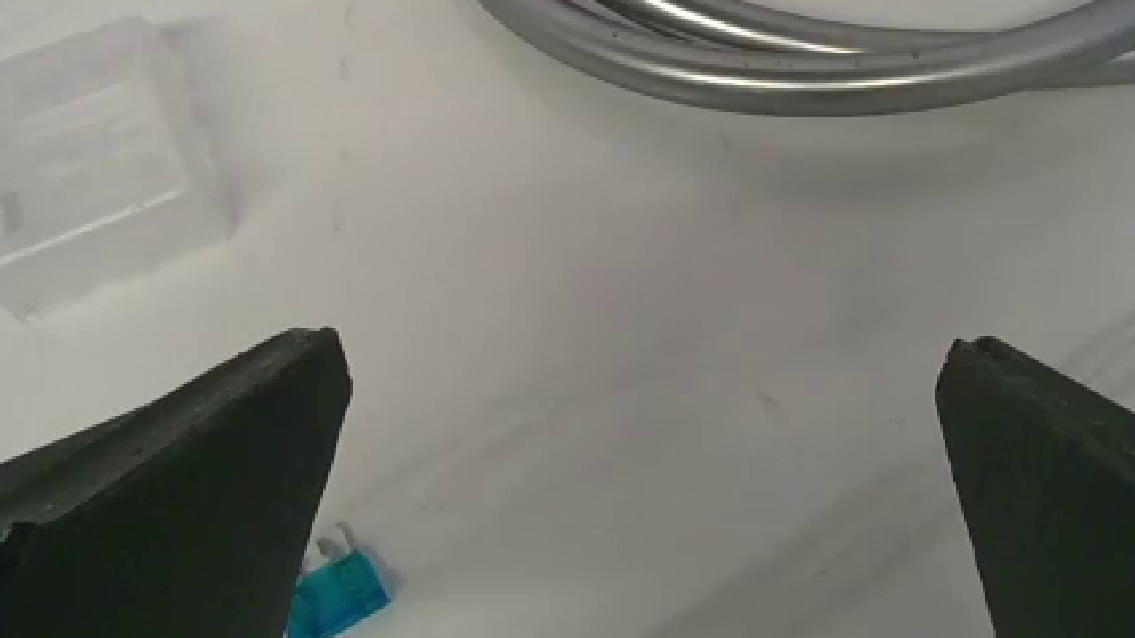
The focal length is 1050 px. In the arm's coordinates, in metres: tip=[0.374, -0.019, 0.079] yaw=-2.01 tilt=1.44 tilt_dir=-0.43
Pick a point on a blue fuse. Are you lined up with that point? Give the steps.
Blue fuse: pixel (343, 591)
Going straight down, the gripper lands at: (640, 510)
Gap right in the picture ≈ -0.056 m
Gap up in the picture ≈ -0.017 m
Picture right, in the arm's axes = (cos(yaw), sin(yaw)) = (cos(-2.01), sin(-2.01)) = (-0.425, -0.905)
Picture up, in the arm's axes = (-sin(yaw), cos(yaw)) = (0.905, -0.425)
Move = gap right × picture right + gap up × picture up = -0.056 × (-0.425, -0.905) + (-0.017) × (0.905, -0.425) = (0.008, 0.058) m
New position = tip + move = (0.374, -0.019) + (0.008, 0.058) = (0.382, 0.039) m
Length of the move = √(0.008² + 0.058²) = 0.059 m
Lined up (within 0.02 m)? 0.059 ≥ 0.02, so no
